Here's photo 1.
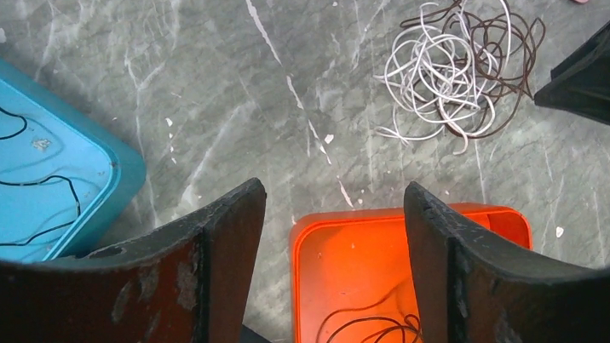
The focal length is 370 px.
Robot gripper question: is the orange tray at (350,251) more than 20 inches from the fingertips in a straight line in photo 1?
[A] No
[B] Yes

A

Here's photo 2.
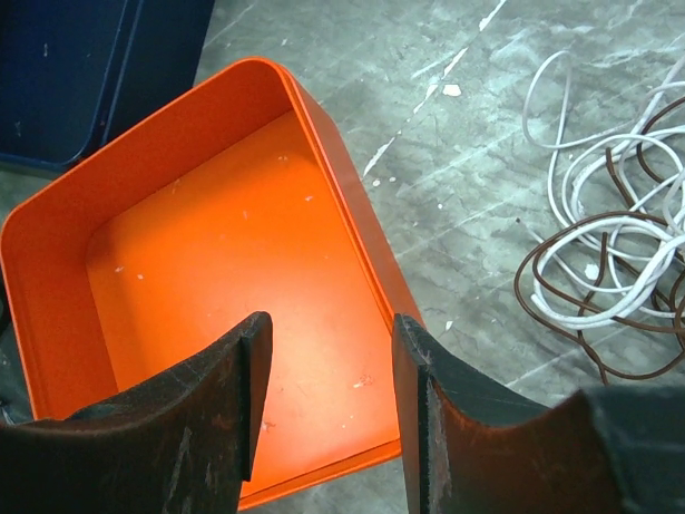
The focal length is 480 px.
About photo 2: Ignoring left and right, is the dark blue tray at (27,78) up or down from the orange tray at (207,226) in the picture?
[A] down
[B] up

B

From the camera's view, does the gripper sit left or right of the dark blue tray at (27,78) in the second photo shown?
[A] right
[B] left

A

